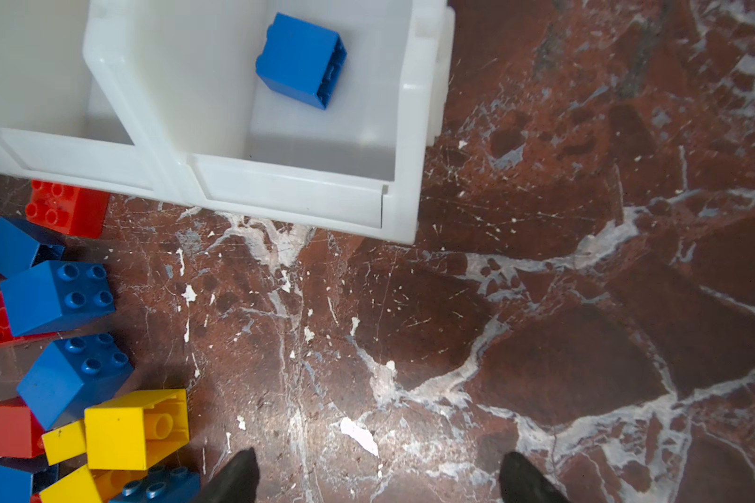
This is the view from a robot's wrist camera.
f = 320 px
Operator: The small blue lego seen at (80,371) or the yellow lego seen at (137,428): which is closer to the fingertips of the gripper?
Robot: the yellow lego
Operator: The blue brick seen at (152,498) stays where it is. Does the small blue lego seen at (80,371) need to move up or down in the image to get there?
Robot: down
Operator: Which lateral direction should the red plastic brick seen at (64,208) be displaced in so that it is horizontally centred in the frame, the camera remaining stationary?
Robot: right
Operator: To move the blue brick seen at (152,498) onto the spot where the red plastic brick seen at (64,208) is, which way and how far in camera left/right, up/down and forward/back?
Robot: 2.7 inches to the left / 6.1 inches up / 0.9 inches forward
